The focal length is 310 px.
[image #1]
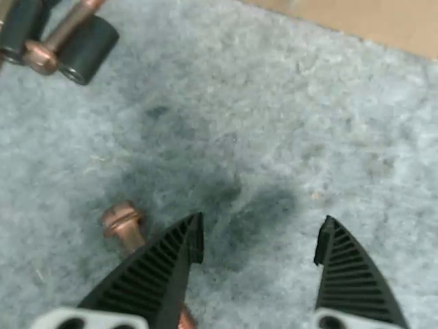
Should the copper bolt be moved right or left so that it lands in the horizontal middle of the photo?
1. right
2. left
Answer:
1
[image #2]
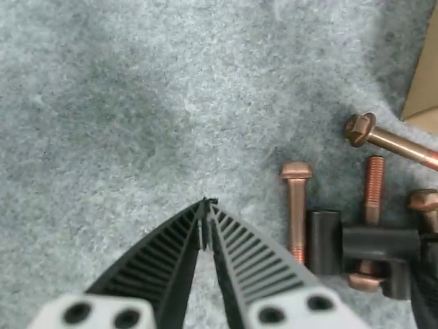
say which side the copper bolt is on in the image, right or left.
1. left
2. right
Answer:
2
